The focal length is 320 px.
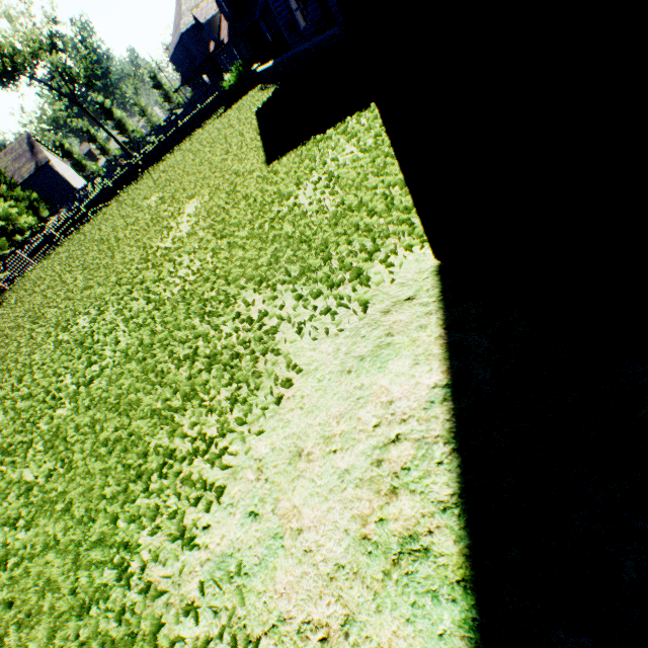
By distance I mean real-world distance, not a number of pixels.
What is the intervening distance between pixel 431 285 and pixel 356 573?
2.25 metres

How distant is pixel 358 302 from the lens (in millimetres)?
3096

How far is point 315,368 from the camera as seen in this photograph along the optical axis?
2932 millimetres

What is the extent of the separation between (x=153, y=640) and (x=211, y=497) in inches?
33.5

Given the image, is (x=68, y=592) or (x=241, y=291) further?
(x=241, y=291)

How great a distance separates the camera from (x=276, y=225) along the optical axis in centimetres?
523

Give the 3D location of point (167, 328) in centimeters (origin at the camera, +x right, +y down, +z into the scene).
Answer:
(-240, 7, 496)

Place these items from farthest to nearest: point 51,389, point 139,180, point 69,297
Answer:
1. point 139,180
2. point 69,297
3. point 51,389

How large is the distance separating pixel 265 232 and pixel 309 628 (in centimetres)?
486

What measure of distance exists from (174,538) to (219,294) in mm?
3142

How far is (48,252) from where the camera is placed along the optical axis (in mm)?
21906

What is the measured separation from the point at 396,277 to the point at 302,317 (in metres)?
1.07

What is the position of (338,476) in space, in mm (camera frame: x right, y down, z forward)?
(99, 1032, 2195)

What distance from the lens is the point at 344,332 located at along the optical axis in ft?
9.91

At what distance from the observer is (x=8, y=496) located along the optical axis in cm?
431

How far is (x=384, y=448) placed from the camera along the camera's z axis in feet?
7.07

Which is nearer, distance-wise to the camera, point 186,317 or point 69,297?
point 186,317

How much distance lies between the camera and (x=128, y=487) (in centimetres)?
312

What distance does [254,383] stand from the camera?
3172mm

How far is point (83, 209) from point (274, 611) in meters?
27.1

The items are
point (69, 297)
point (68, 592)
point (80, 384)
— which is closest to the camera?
point (68, 592)

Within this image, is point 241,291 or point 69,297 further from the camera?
point 69,297

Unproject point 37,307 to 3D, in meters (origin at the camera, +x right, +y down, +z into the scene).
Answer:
(-10.76, -0.63, 12.19)
